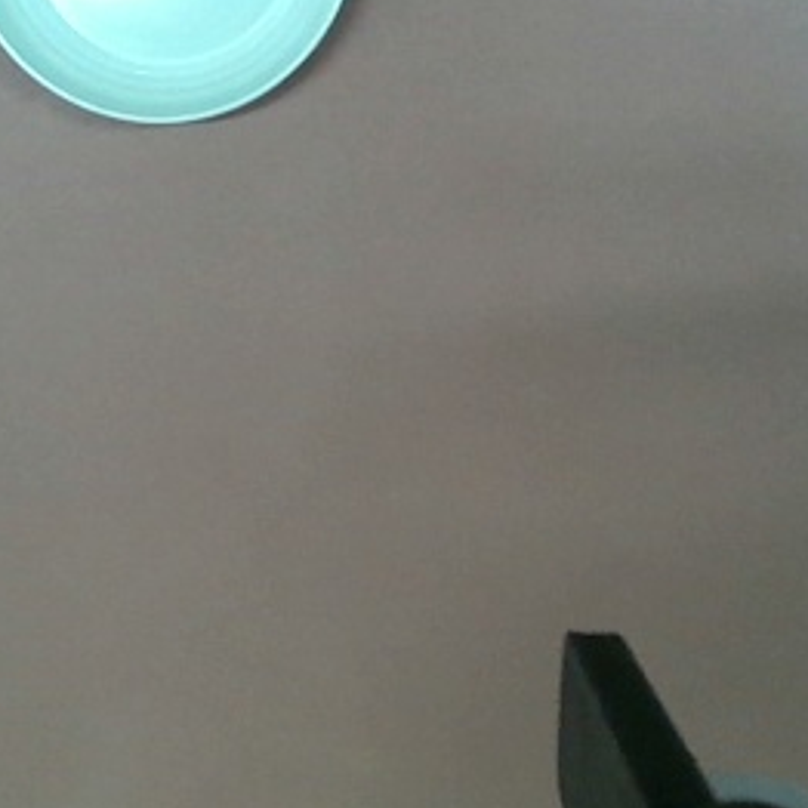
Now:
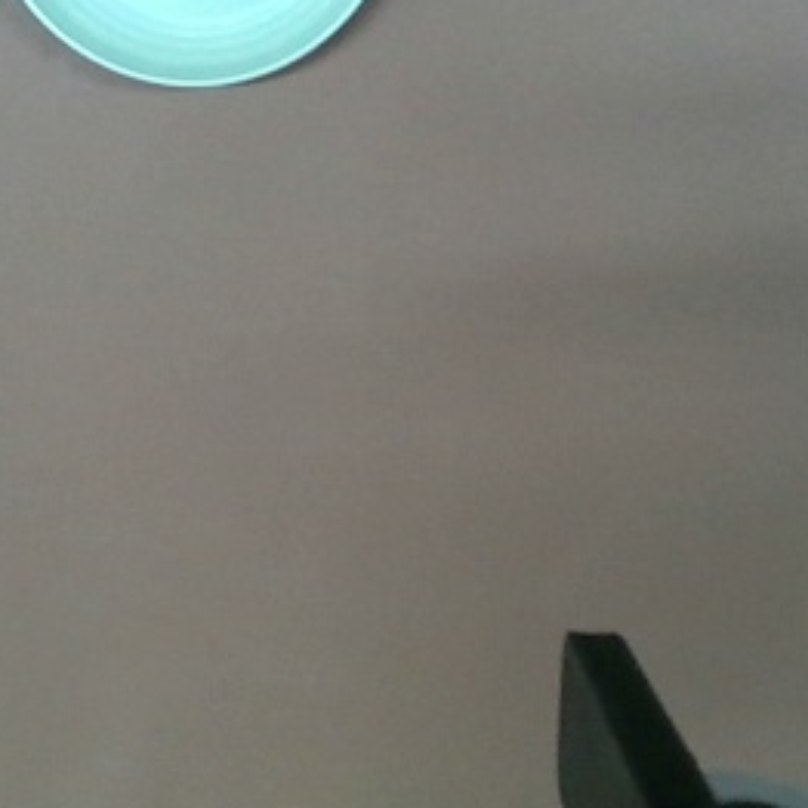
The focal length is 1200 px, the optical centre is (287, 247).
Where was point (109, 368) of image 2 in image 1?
[93, 397]
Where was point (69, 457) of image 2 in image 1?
[57, 486]
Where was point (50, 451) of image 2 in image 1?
[39, 480]
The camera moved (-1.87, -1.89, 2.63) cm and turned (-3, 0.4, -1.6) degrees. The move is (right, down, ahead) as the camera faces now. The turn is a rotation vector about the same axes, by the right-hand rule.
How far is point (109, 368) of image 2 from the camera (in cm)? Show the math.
In image 1: (93, 397)
Lens distortion: small
Without the rotation = (93, 397) rotated by (3, -0.4, 1.6) degrees = (82, 328)
Shift in y = 328 - 368 = -40 px
Pixels from centre = 328 - 247 = 81 px
Depth = (focal length * move down - pixels from centre * move ahead) / shift = (1200 * (-1.89) - 81 * 2.63) / (-40) = (-2268 - 213.03) / (-40) = -2481.03 / (-40) = 62.0 cm
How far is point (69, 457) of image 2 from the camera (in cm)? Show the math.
In image 1: (57, 486)
Lens distortion: small
Without the rotation = (57, 486) rotated by (3, -0.4, 1.6) degrees = (45, 415)
Shift in y = 415 - 457 = -42 px
Pixels from centre = 415 - 247 = 168 px
Depth = (focal length * move down - pixels from centre * move ahead) / shift = (1200 * (-1.89) - 168 * 2.63) / (-42) = (-2268 - 441.84) / (-42) = -2709.84 / (-42) = 64.5 cm
